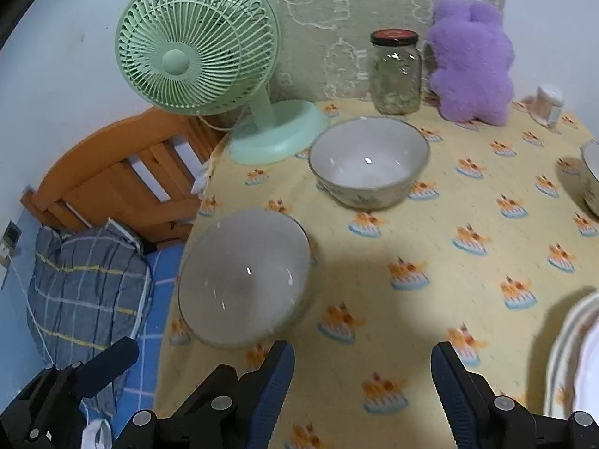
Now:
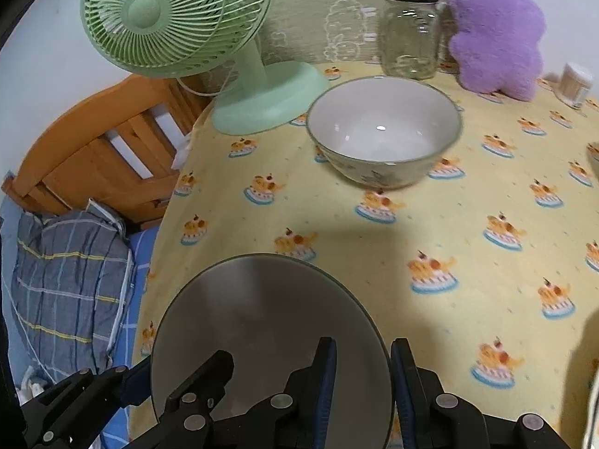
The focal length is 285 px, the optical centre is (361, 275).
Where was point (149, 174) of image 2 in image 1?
[167, 197]
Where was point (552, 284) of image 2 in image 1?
[514, 281]
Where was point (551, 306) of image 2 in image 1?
[512, 299]
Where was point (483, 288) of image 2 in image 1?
[450, 284]
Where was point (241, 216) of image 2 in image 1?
hidden
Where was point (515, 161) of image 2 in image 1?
[484, 180]
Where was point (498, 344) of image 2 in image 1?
[464, 329]
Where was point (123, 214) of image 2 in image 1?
[140, 233]
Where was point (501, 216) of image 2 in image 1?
[469, 227]
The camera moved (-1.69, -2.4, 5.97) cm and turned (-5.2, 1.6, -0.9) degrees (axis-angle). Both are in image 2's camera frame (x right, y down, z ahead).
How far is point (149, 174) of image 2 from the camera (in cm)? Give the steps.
Same point in image 1: (167, 197)
Lens distortion: too large to triangulate
Depth: about 54.0 cm
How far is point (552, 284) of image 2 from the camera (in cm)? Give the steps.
Same point in image 1: (514, 281)
Lens distortion: too large to triangulate
Depth: about 20.9 cm
